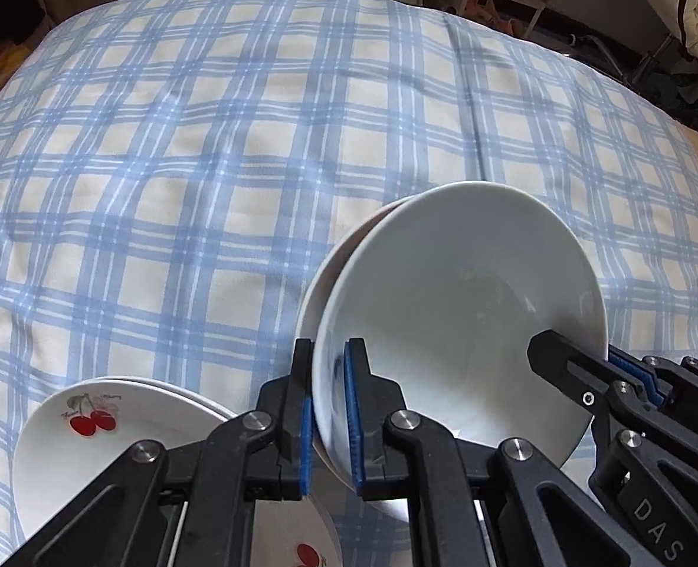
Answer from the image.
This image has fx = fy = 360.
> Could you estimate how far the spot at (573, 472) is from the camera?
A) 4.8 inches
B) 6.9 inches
B
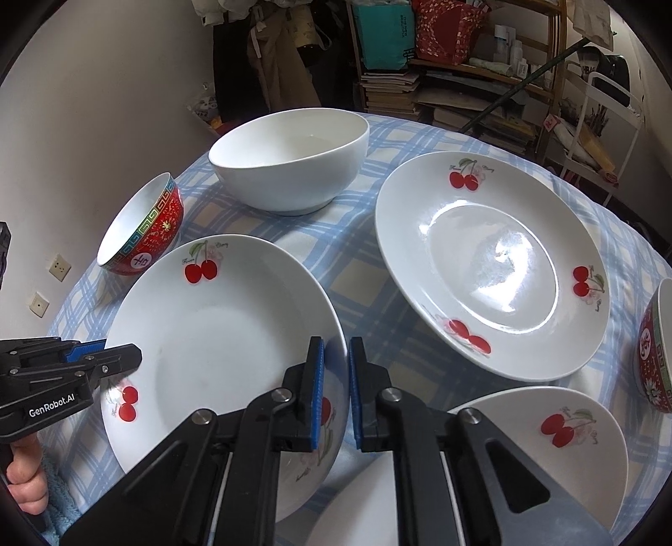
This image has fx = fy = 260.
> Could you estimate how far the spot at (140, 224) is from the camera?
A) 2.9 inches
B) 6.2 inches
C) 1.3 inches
B
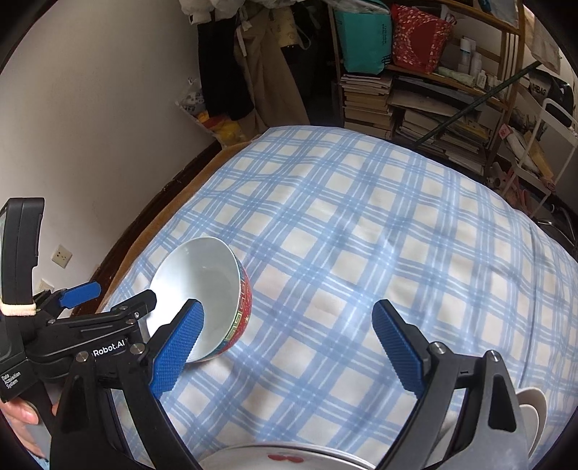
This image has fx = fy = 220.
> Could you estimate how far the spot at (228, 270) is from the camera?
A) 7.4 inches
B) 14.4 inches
A
